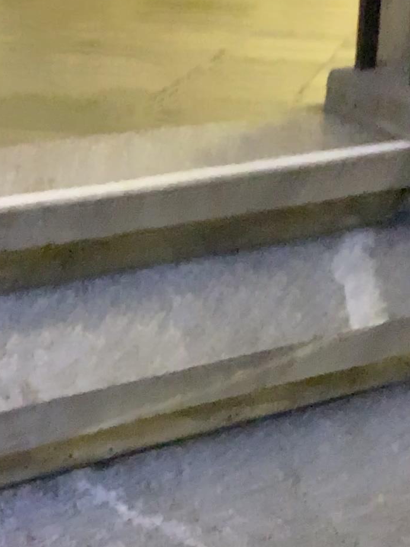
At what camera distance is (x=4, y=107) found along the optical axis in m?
2.08

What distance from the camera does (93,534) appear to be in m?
1.23

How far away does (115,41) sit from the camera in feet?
9.33

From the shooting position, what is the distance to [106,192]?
158cm

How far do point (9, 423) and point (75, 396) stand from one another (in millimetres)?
95

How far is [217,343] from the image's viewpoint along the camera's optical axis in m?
1.40

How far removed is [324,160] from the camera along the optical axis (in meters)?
1.72

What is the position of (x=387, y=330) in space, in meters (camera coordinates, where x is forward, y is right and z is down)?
(1.48, 0.29, 0.09)

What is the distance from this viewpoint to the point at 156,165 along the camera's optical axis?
168 centimetres

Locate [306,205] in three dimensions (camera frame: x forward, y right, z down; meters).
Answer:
(1.78, 0.19, -0.13)

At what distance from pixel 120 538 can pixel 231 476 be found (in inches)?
7.9

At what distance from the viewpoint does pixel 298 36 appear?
9.46 feet

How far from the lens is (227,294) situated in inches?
61.3

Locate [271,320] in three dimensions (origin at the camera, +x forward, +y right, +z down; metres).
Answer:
(1.47, 0.10, 0.07)
